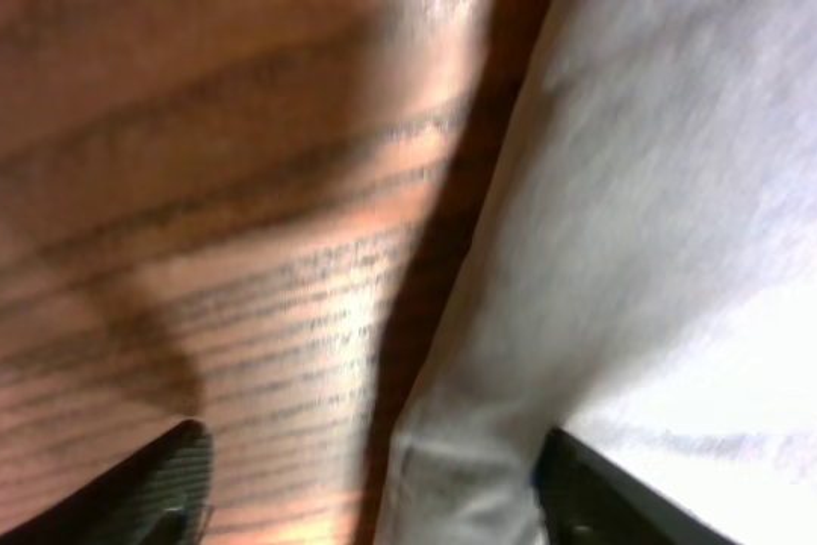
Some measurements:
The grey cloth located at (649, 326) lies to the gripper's right.
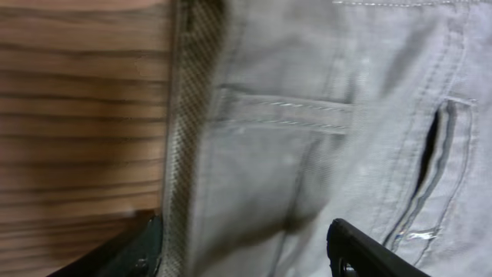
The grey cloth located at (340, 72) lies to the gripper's right.
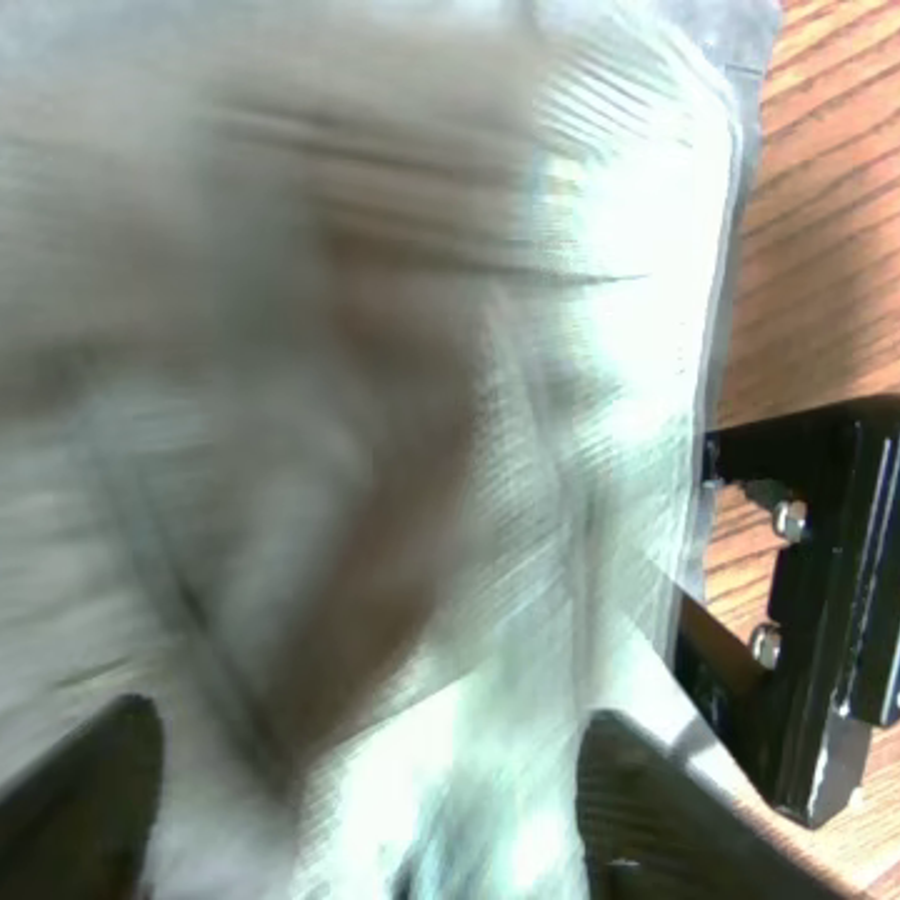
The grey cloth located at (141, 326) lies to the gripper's left.
